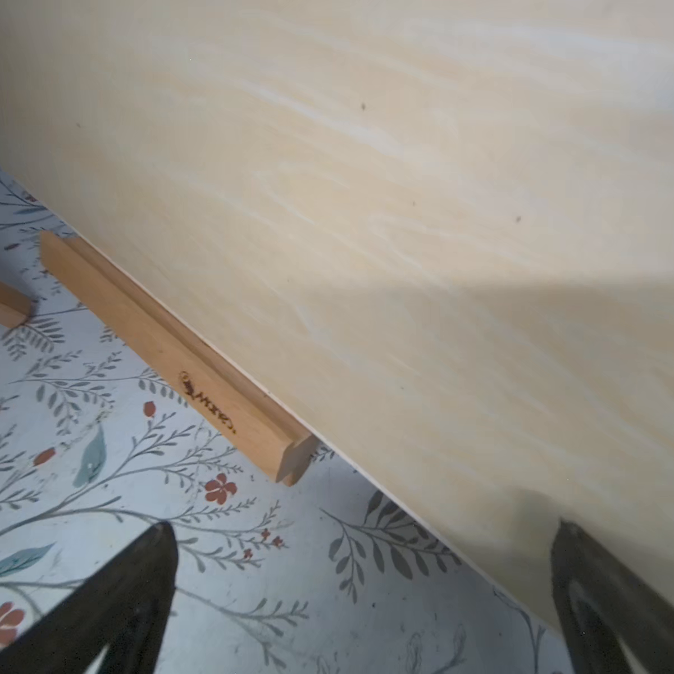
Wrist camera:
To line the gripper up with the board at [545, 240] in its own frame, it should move 4.0 centimetres to the right and 6.6 centimetres up.
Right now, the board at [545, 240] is 8.1 centimetres from the gripper tips.
